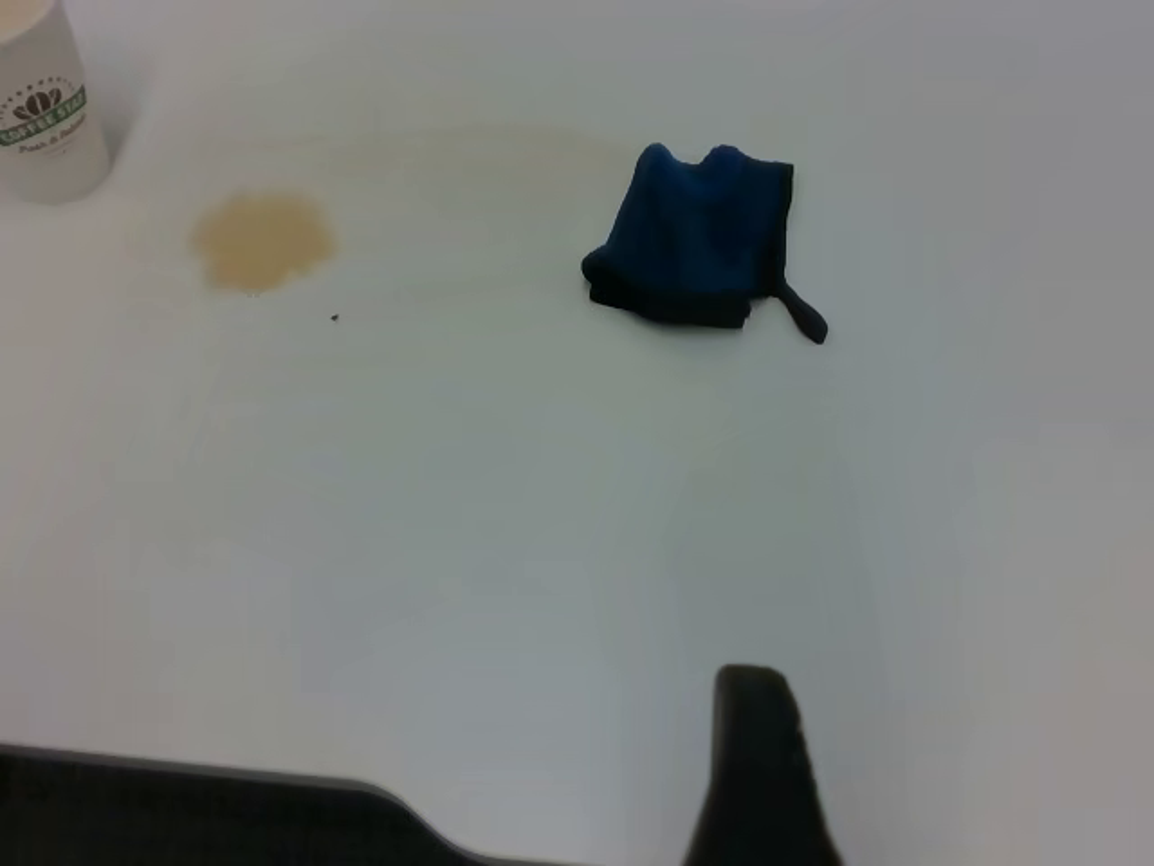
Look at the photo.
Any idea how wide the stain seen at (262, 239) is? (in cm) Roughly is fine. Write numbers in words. Seven centimetres
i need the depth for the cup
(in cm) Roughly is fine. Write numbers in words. Sixty-one centimetres
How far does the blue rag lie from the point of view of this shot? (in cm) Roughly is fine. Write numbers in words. Sixty centimetres
